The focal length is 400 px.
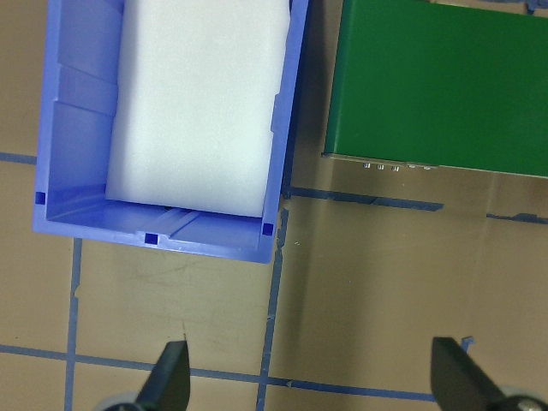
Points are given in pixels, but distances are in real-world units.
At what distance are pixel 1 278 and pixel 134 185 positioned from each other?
0.727 feet

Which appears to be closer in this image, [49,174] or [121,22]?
[49,174]

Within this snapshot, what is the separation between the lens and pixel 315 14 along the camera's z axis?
1.427ft

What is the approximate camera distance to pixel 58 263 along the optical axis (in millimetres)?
479

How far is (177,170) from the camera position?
428 millimetres

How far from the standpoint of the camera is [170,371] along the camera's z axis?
12.0cm

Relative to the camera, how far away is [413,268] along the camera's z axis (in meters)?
0.47

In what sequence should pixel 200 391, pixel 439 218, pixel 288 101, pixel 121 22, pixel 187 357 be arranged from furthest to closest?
pixel 200 391 → pixel 439 218 → pixel 121 22 → pixel 288 101 → pixel 187 357

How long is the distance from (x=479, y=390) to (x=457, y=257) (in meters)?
0.39

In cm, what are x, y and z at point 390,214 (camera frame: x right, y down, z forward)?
(13.3, 1.0, 46.3)

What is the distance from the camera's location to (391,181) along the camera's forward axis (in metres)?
0.46

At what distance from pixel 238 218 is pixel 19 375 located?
355 mm

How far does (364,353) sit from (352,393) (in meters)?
0.06

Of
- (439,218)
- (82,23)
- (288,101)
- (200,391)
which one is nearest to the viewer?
(288,101)

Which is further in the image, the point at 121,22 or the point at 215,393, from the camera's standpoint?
the point at 215,393

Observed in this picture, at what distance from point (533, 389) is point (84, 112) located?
1.965 feet

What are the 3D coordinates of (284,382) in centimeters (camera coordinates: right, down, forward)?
(0.9, 22.0, 49.4)

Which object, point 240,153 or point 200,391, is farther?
point 200,391

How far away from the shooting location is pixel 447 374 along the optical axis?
0.416ft

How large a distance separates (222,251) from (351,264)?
0.20m

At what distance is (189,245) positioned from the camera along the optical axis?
33.1cm

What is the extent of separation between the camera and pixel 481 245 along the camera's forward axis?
0.47 m

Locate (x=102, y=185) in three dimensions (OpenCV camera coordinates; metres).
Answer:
(-0.185, -0.022, 0.419)
